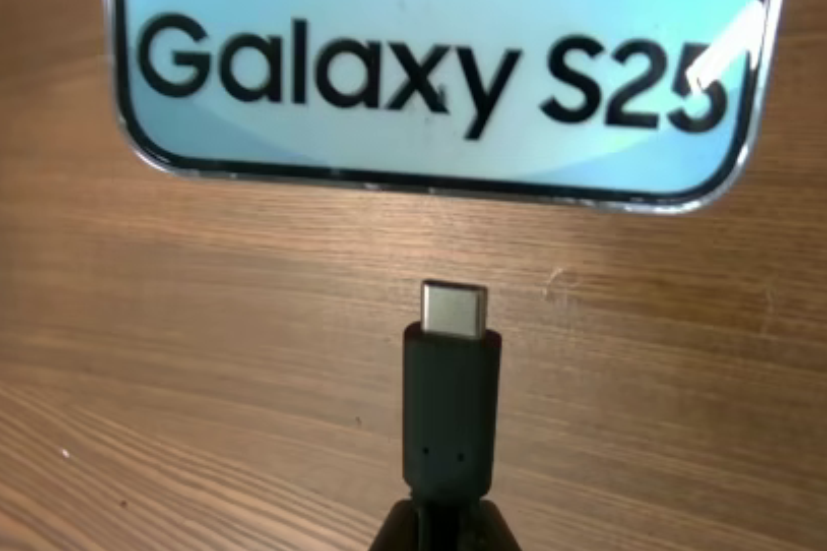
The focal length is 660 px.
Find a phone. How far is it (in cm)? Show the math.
Position in the image: (478, 59)
Edge pixels: (114, 69), (767, 69)
Size in pixels = 767 − 114 = 653 px
Actual size ≈ 6.7 cm
Depth = focal length × actual size ÷ size in pixels = 660 × 6.7 ÷ 653 = 6.8 cm
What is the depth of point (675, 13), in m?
0.060
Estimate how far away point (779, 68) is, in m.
0.259
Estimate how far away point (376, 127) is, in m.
0.069
